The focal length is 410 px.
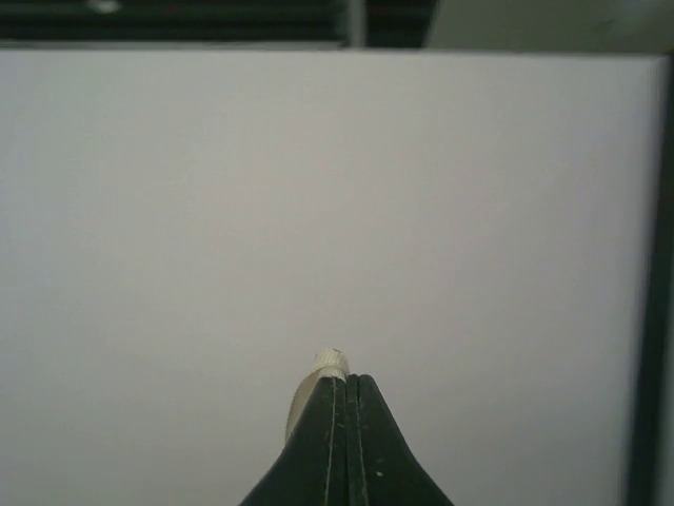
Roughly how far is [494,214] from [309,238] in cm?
26.1

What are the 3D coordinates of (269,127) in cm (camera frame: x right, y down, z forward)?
(-9.0, -18.0, 58.3)

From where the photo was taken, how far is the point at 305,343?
0.609 m

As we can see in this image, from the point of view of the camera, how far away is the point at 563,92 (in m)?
0.549

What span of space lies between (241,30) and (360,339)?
195.7 centimetres

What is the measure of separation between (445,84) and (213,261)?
1.354 feet

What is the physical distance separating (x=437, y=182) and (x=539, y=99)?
17.5 cm

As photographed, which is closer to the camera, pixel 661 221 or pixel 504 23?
pixel 661 221

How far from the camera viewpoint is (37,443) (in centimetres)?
66.2

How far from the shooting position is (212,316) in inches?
24.23

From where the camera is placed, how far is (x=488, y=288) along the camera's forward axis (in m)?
0.580

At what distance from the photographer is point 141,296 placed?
62.1cm

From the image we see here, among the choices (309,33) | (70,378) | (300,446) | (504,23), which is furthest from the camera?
(309,33)

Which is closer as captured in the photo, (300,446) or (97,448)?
(300,446)

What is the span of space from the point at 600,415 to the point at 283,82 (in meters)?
0.652

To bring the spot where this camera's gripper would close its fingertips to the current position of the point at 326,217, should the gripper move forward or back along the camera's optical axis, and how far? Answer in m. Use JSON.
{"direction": "forward", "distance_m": 0.494}

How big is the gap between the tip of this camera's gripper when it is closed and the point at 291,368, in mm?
540

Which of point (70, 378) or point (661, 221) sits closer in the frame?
point (661, 221)

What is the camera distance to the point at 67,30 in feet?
6.725

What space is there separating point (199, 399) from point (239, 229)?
10.60 inches

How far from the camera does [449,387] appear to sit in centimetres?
59.8

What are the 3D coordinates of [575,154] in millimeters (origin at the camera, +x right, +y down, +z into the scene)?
(330, -136, 556)

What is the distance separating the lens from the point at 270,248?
599 millimetres

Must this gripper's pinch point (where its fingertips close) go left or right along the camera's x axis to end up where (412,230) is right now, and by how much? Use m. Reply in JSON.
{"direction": "right", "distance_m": 0.109}

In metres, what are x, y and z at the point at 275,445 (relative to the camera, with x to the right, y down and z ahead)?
(-0.088, 0.291, 0.627)

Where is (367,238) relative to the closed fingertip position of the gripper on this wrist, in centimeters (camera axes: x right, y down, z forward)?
(4.6, -5.5, 49.2)

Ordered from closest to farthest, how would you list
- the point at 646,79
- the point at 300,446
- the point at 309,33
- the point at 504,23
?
1. the point at 300,446
2. the point at 646,79
3. the point at 504,23
4. the point at 309,33
